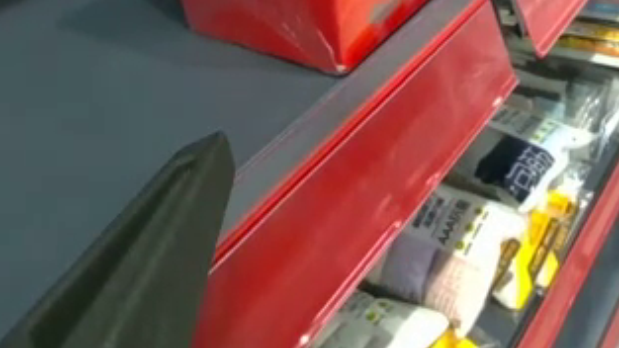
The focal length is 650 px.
| the surface at column 305, row 72 distance from lens | 20.8 cm. |
| direct distance the surface at column 20, row 84–the surface at column 305, row 72 | 9.2 cm. |
| the surface at column 327, row 74 depth from viewpoint | 20.6 cm. |
| 3D distance between the surface at column 400, row 93 and the surface at column 327, row 74 | 2.3 cm. |
| the surface at column 295, row 8 depth from viewpoint | 19.6 cm. |
